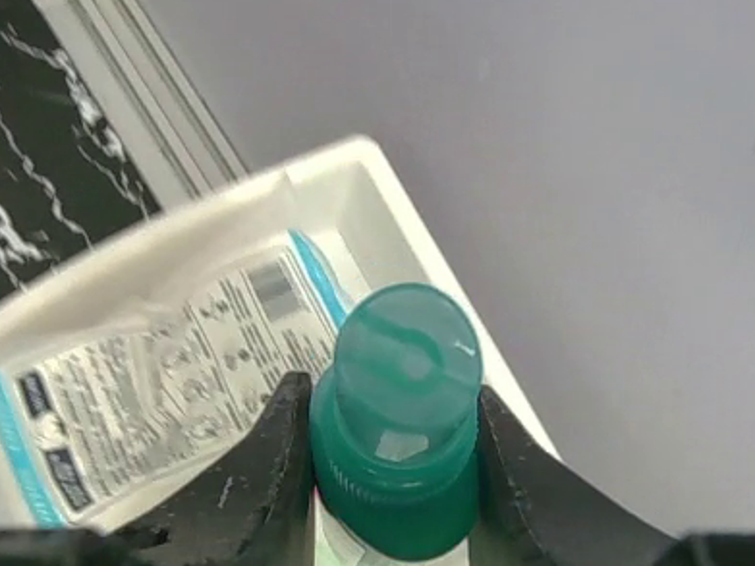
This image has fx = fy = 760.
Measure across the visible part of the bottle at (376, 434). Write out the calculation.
Actual size ≈ 2.5 cm
Opposite edges: (312, 433), (476, 438)
Size in the image = √((476 - 312)² + (438 - 433)²) = 164 px
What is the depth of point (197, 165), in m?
0.572
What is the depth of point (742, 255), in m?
0.234
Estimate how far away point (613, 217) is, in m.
0.275
